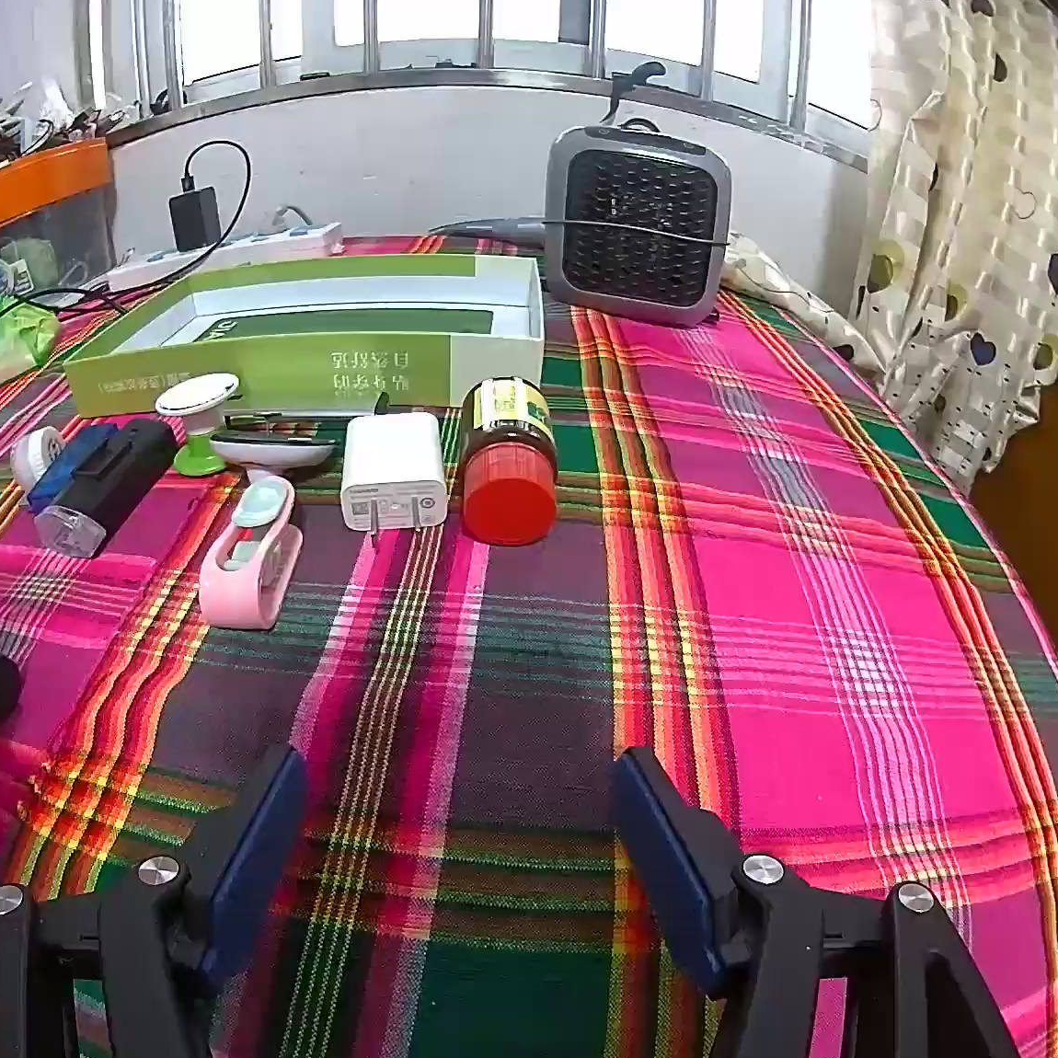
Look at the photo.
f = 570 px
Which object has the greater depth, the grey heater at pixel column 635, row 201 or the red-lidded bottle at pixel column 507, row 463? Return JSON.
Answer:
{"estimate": "grey heater"}
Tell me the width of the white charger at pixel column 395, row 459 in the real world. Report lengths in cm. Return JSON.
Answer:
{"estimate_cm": 3.1}
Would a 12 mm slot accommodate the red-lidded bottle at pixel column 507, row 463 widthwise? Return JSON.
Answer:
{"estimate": false}
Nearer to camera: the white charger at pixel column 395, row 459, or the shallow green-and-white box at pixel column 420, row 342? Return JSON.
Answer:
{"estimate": "white charger"}
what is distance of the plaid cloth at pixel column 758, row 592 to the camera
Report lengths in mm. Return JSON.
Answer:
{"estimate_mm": 160}
